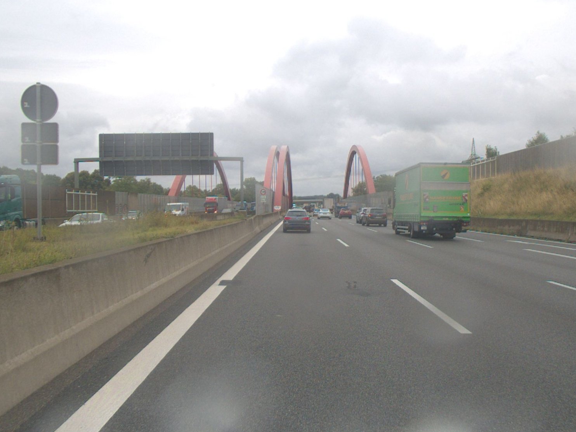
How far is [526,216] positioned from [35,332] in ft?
147

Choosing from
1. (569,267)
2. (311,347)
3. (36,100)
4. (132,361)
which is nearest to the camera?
(132,361)

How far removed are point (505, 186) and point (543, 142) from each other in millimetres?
9087

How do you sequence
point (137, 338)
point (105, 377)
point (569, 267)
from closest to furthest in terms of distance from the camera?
point (105, 377) < point (137, 338) < point (569, 267)

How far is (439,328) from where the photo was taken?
26.8ft

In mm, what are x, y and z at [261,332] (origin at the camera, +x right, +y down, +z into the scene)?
(-329, 1381, 7873)

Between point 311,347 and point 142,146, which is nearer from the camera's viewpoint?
point 311,347

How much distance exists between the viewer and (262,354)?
6.70 meters

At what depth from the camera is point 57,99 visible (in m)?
13.1

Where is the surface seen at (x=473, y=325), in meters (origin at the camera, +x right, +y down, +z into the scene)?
(2.50, 1.41, 8.37)

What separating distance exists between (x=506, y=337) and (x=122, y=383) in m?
4.56

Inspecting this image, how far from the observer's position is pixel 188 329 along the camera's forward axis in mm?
7970

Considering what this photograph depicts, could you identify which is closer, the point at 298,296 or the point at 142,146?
the point at 298,296

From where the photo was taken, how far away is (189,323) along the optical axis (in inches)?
328

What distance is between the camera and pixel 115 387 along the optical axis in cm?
540

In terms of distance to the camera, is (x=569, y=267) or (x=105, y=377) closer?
(x=105, y=377)

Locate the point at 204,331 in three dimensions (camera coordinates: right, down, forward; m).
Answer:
(-1.05, 1.39, 7.94)

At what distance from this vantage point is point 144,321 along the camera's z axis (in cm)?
861

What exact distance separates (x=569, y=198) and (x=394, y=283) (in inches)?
1320

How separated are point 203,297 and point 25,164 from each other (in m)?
5.15

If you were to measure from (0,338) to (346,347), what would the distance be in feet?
11.8

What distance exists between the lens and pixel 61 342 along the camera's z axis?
5.92m

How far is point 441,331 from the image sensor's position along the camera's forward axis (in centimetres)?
786
